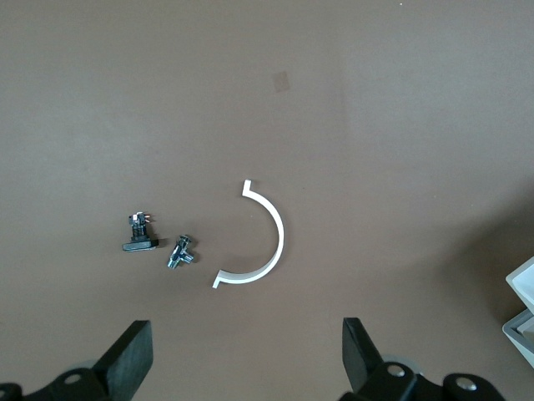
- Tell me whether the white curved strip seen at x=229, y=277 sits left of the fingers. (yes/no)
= Yes
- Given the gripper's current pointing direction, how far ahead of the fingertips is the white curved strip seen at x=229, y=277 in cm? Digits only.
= 38.7
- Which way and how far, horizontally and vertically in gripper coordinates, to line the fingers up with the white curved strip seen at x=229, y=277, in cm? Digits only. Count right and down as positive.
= -6.0, 9.9
